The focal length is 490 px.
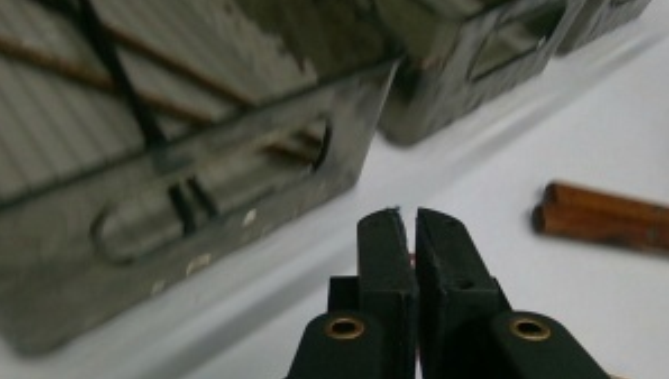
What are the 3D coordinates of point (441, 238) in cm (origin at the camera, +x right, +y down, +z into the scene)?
(2.0, 0.9, 9.2)

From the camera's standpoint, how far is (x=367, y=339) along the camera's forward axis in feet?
0.220

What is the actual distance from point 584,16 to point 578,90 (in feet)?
0.164

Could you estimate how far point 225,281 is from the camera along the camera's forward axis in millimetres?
192

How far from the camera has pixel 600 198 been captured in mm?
245

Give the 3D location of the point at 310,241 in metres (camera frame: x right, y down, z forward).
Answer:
(-0.010, 0.023, 0.211)

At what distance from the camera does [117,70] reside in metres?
0.240

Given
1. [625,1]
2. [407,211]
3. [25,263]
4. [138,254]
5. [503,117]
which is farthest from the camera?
[625,1]

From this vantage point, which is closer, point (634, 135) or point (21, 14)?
point (21, 14)

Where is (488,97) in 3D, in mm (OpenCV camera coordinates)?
(92, -55, 288)

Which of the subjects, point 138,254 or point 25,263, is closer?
point 25,263

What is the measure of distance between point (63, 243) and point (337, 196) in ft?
0.401

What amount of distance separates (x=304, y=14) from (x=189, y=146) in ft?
0.359

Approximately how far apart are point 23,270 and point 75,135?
4.37 inches

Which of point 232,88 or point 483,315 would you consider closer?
point 483,315

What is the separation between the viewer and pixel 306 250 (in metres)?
0.208

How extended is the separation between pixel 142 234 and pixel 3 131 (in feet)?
0.265

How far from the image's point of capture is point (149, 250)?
158mm

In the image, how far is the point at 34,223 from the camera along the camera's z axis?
118 mm

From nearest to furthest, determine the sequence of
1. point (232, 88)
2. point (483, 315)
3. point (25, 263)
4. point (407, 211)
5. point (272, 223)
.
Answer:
point (483, 315) → point (25, 263) → point (272, 223) → point (407, 211) → point (232, 88)

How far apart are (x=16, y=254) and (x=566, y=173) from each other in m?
0.257

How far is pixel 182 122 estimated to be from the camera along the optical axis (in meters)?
0.238

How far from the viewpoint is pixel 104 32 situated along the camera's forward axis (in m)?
0.255
